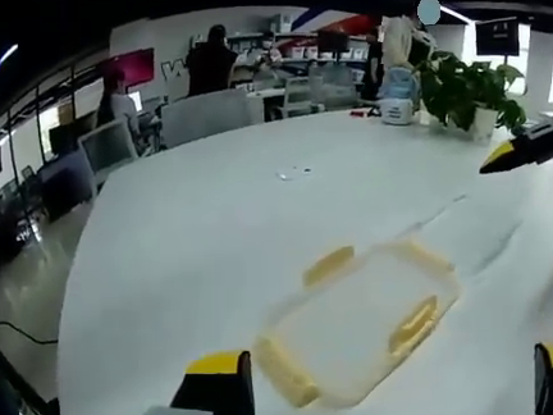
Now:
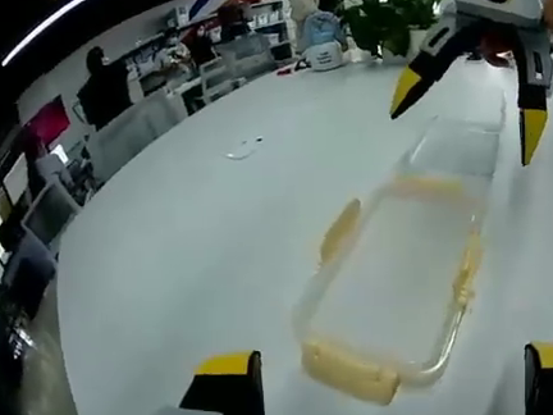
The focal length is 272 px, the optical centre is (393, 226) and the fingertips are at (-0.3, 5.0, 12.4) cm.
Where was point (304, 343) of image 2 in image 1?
[260, 336]
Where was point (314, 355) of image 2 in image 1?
[263, 346]
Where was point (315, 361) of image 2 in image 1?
[262, 351]
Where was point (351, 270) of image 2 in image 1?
[324, 300]
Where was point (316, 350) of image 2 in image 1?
[267, 343]
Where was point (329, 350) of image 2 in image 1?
[276, 347]
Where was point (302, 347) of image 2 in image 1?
[257, 337]
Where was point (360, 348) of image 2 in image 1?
[303, 359]
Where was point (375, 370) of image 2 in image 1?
[301, 375]
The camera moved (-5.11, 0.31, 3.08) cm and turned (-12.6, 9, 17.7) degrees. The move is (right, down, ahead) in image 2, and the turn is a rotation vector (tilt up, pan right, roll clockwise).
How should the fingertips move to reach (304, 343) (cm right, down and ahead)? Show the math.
Same point in image 1: (260, 336)
Lens distortion: too large to triangulate
Estimated depth ~ 15.5 cm
Right of the camera ~ -5.7 cm
Down from the camera ~ 7.5 cm
From the fingertips = (right, down, depth) - fingertips = (-5.7, 7.5, 15.5) - (-0.3, 5.0, 12.4) = (-5.4, 2.5, 3.1) cm
If I closed now, would that point be between the fingertips? no
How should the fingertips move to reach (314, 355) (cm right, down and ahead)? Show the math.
Same point in image 1: (263, 346)
Lens distortion: too large to triangulate
Estimated depth ~ 15.1 cm
Right of the camera ~ -5.0 cm
Down from the camera ~ 8.0 cm
From the fingertips = (right, down, depth) - fingertips = (-5.0, 8.0, 15.1) - (-0.3, 5.0, 12.4) = (-4.7, 3.0, 2.7) cm
If I closed now, would that point be between the fingertips? no
